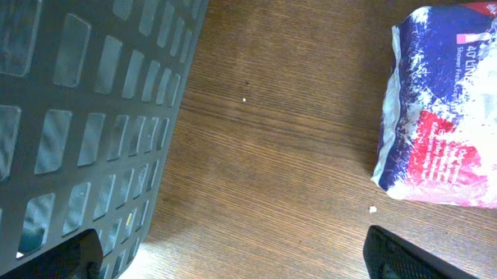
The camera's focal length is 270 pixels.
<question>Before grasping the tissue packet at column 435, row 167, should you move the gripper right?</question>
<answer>Yes.</answer>
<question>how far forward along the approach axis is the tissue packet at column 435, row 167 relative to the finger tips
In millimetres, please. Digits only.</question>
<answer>80</answer>
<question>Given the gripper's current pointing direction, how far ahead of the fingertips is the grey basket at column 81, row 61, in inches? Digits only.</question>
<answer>1.8</answer>
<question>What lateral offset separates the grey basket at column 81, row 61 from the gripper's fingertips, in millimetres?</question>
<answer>left: 64</answer>
